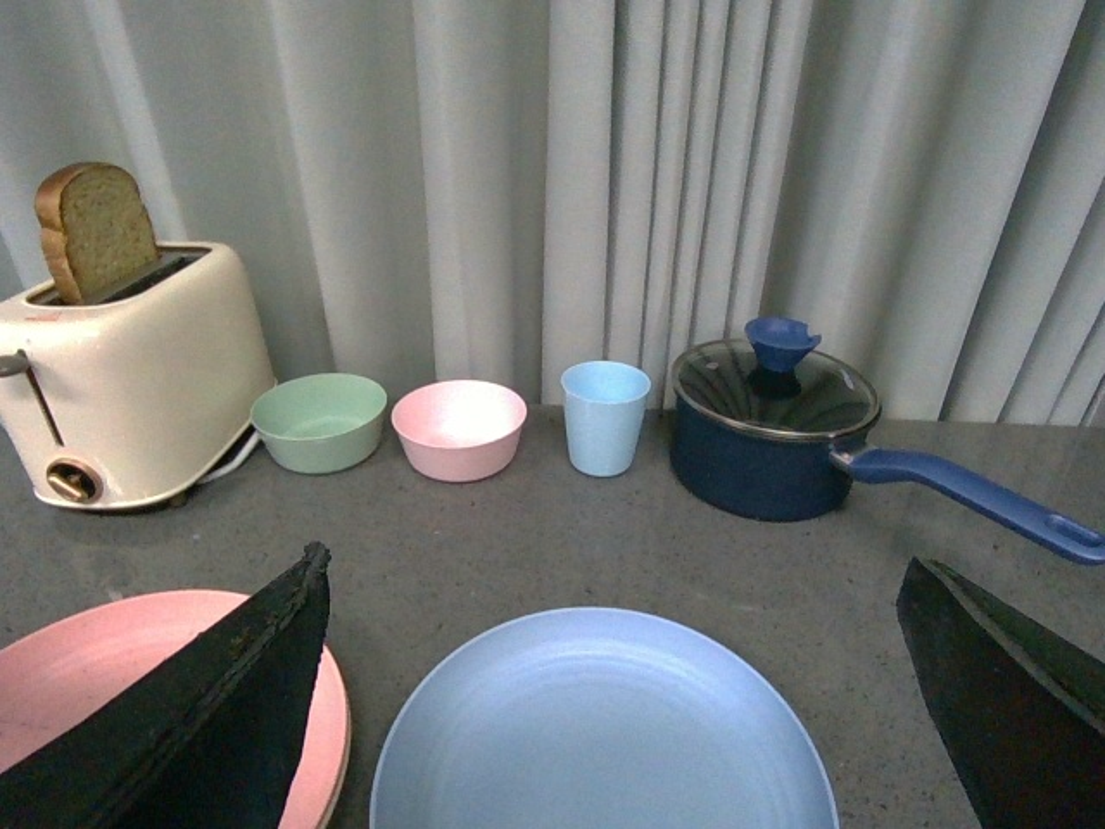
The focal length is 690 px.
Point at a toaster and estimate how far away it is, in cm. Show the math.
Pixel: (132, 387)
Endpoints: (106, 295), (172, 498)
Size in pixels = √((172 - 106)² + (498 - 295)²) = 213 px
Actual size ≈ 15.8 cm
Depth = focal length × actual size / size in pixels = 690 × 15.8 / 213 = 51.2 cm
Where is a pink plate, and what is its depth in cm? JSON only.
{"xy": [75, 664], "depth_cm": 39.4}
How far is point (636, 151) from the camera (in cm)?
55.4
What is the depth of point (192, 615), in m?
0.42
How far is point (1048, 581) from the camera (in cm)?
49.7
